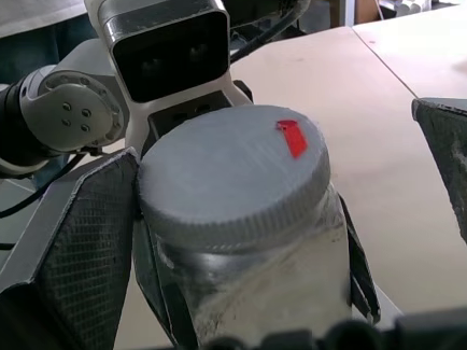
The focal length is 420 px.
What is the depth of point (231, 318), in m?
0.099
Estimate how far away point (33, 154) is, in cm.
28.3
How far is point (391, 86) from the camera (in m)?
0.479
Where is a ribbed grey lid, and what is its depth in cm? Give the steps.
Location: (223, 185)
Edge pixels: (139, 195), (328, 161)
Size in pixels = √((328 - 139)² + (195 - 161)²) = 192 px
Real size ≈ 4.4 cm
Distance = focal length · real size / size in pixels = 420 · 4.4 / 192 = 9.6 cm
